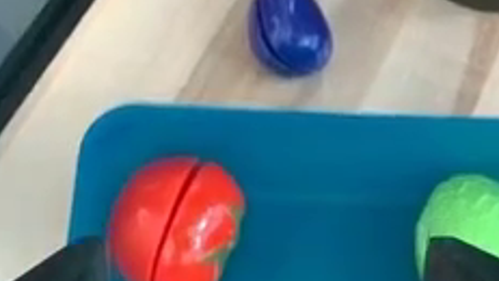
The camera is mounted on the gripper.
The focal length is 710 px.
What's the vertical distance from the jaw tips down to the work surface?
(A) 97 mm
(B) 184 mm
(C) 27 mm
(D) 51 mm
(B) 184 mm
